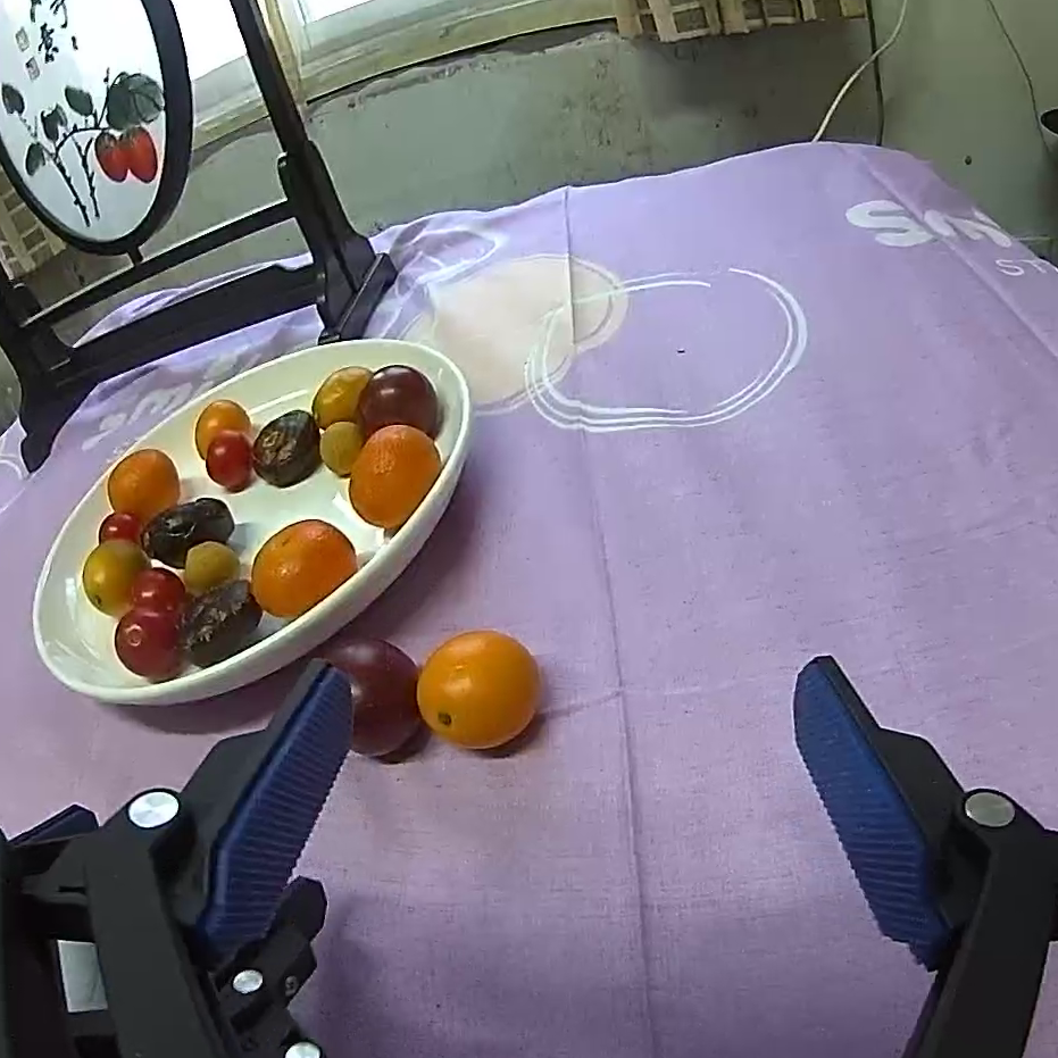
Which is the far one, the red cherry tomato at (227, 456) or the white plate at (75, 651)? The red cherry tomato is deeper.
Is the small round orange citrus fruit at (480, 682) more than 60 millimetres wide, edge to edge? No
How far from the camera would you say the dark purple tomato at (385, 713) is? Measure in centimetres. That's 20.8 centimetres.
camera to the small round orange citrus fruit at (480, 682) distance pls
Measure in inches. 7.9 inches, roughly.
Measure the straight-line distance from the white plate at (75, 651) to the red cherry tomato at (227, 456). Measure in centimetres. Roughly 13.6 centimetres.
